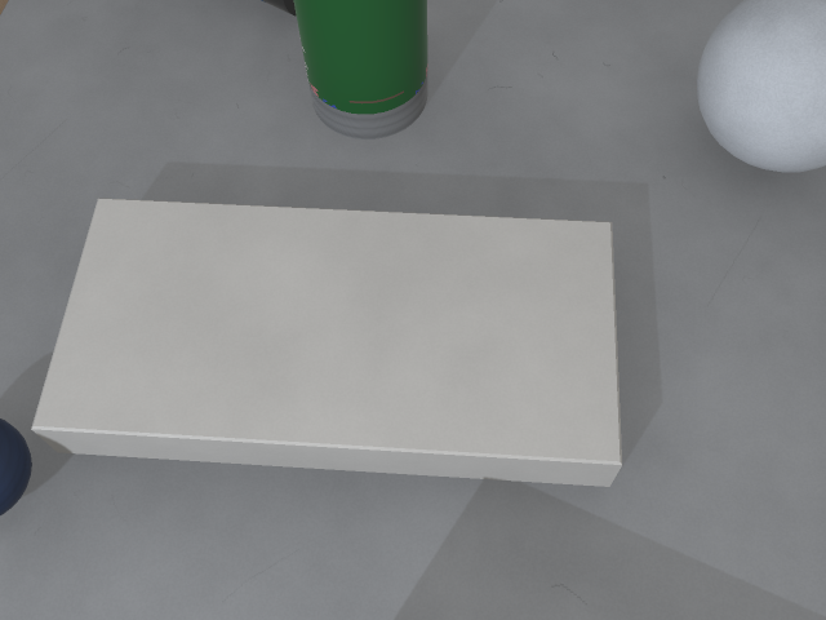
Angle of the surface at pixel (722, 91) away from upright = 13 degrees
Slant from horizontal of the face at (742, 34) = 50 degrees
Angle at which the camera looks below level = 62 degrees
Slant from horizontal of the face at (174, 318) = 0 degrees
